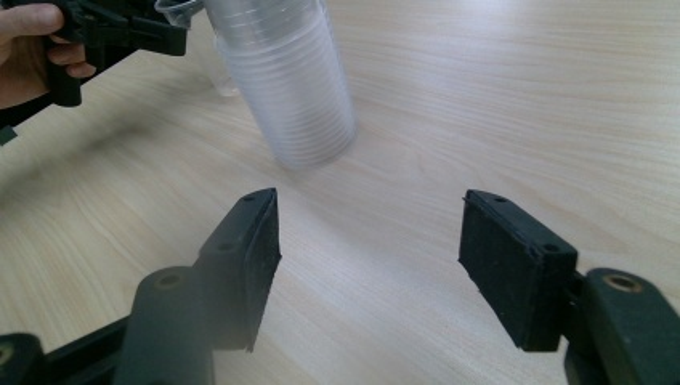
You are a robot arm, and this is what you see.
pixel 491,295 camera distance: 8.6 cm
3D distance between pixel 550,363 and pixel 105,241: 28.9 cm
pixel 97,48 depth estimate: 28.9 cm
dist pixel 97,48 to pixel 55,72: 4.7 cm
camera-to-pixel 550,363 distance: 14.2 cm
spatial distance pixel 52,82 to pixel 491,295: 38.4 cm
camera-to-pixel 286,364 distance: 16.8 cm
